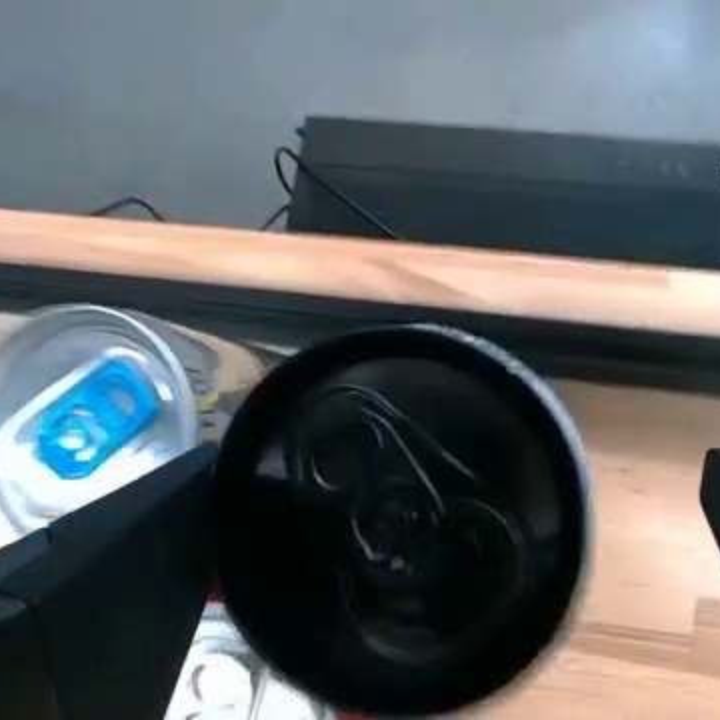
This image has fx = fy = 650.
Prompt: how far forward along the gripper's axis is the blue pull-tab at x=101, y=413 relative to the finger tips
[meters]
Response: approx. 0.015 meters

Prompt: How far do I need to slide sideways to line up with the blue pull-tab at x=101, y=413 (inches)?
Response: left 2.8 inches

